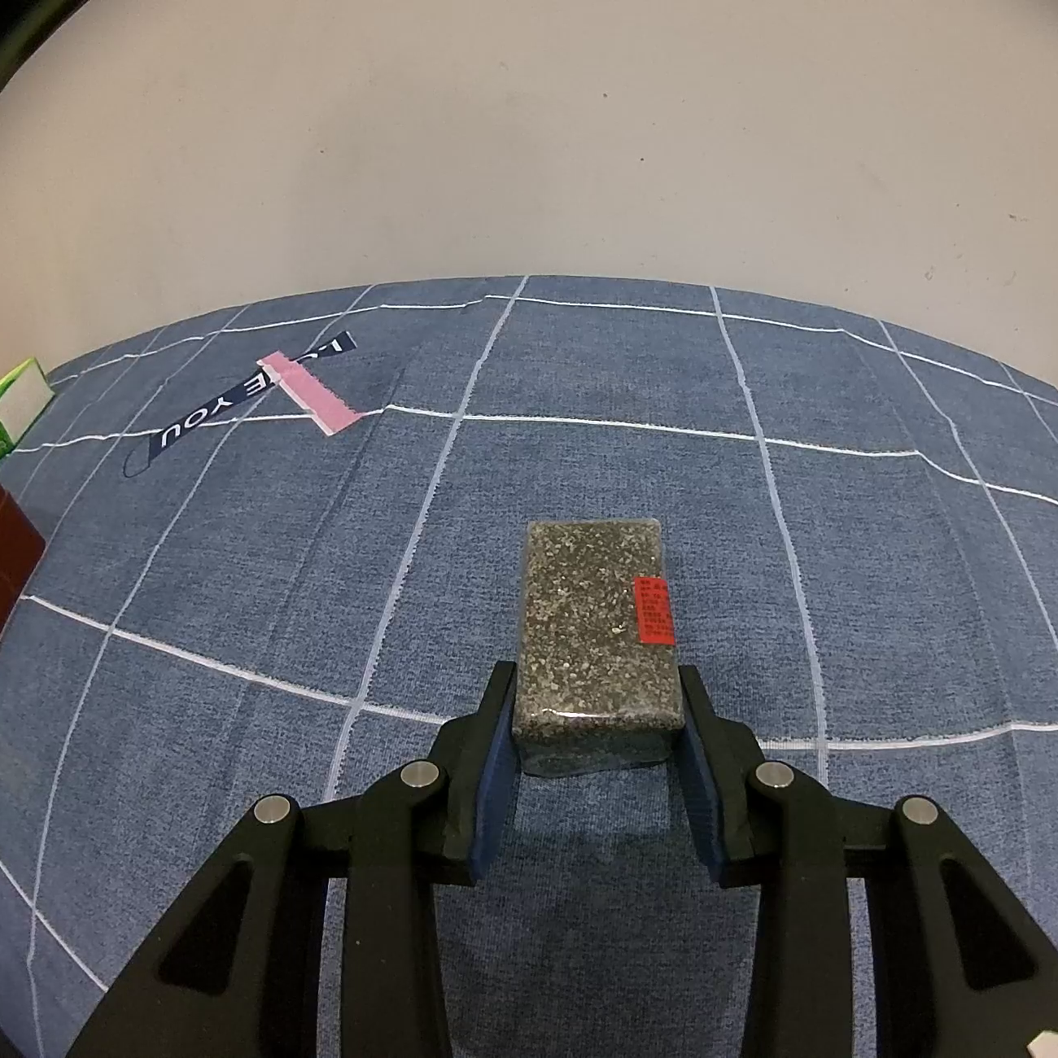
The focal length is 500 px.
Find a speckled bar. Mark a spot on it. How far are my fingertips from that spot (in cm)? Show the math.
Where the fingertips would meet: pixel (597, 691), depth ≈ 12.9 cm
Speckled bar: pixel (597, 699), depth ≈ 10.1 cm
Ahead = object depth − fingertip depth = 10.1 − 12.9 = -2.8 cm
Right of the fingertips ≈ 0.0 cm
Down from the fingertips ≈ -0.6 cm
Total distance = √(ahead² + right² + down²) = √((-2.8)² + 0.0² + (-0.6)²) = 2.9 cm
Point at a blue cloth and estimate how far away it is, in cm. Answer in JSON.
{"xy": [272, 608], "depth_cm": 14.0}
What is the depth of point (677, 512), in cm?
16.9
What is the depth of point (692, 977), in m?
0.081
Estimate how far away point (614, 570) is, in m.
0.122
